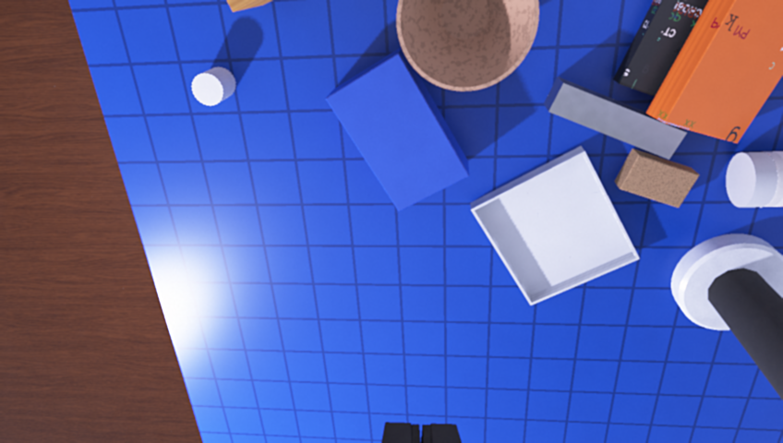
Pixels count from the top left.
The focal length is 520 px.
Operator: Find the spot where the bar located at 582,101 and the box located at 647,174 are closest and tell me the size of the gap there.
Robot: 0.5 cm
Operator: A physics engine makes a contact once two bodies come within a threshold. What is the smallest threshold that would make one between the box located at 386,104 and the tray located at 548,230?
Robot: 3.5 cm
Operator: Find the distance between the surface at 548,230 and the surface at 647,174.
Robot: 9.2 cm
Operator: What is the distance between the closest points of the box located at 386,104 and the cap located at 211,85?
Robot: 8.3 cm
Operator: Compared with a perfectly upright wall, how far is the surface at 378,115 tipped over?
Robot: 90°
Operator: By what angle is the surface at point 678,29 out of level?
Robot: 0°
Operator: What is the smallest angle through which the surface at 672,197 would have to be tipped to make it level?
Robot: 0°
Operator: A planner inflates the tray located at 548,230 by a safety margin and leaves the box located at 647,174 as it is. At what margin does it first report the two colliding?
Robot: 1.1 cm
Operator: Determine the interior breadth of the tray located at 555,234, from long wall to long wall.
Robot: 9.9 cm
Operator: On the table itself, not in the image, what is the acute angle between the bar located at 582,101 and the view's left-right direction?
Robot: 20°
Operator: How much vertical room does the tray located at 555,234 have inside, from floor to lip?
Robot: 1.2 cm
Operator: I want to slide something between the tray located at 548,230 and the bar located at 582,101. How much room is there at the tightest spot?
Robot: 2.0 cm
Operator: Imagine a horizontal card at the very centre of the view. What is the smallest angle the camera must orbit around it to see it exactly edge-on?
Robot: 63°
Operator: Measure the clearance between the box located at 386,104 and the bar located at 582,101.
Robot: 7.4 cm
